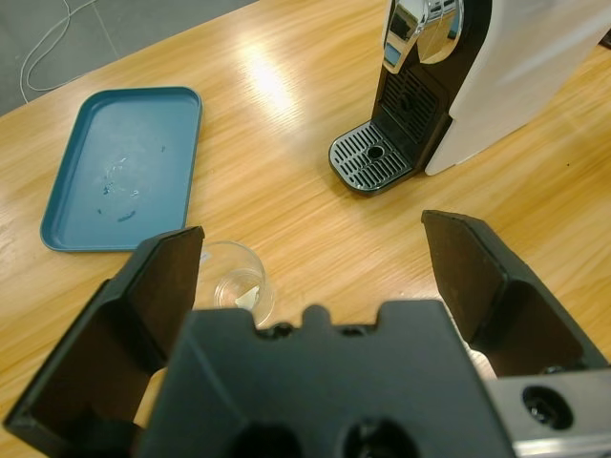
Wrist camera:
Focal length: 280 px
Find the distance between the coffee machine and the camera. 202 millimetres
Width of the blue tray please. 173 millimetres
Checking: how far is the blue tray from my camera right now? 355 millimetres
